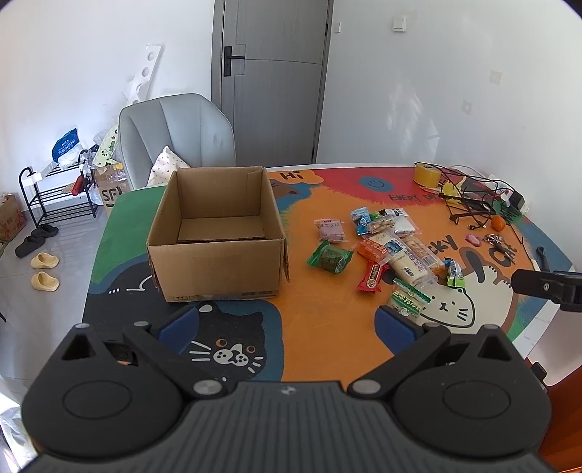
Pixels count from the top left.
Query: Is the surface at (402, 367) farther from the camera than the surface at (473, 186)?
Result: no
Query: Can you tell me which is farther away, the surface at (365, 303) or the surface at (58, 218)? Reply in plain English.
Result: Depth comparison of the surface at (365, 303) and the surface at (58, 218): the farther is the surface at (58, 218).
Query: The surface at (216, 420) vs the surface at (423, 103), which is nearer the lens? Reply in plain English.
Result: In the comparison between the surface at (216, 420) and the surface at (423, 103), the closer to the camera is the surface at (216, 420).
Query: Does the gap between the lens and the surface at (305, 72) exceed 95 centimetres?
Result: yes
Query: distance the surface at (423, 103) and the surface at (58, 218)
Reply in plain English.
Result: distance from the surface at (423, 103) to the surface at (58, 218) is roughly 262.1 centimetres
